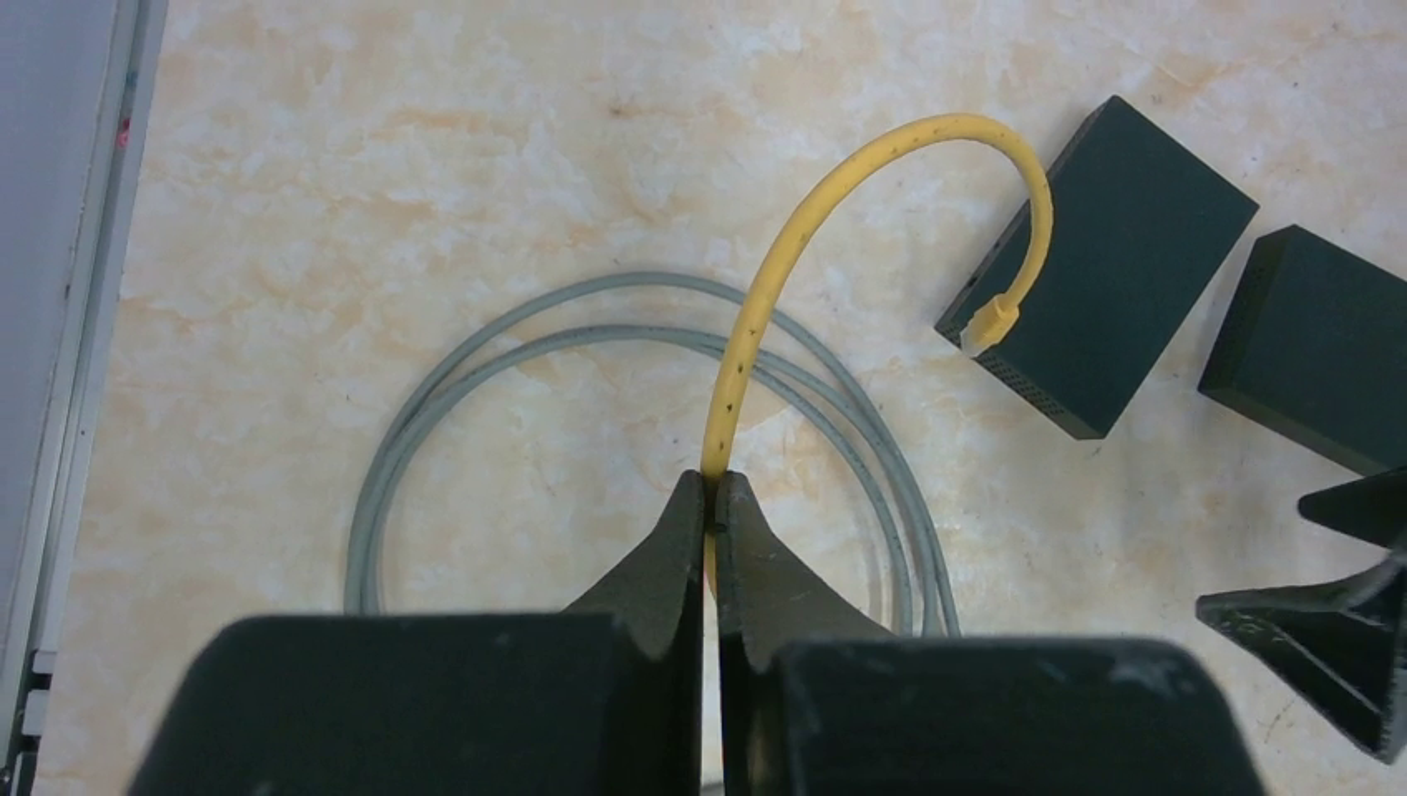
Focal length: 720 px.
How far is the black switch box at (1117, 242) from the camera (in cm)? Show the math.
Physical size ~ 16.2 cm
Edge pixels: (1017, 393), (1182, 146)
Size in the image = sqrt((1182 - 1017)**2 + (393 - 146)**2) = 297 px
Distance = focal length * physical size / size in the image = 720 * 16.2 / 297 = 39.3 cm
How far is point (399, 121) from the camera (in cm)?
37.7
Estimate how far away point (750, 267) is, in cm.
38.3
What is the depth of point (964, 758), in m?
0.030
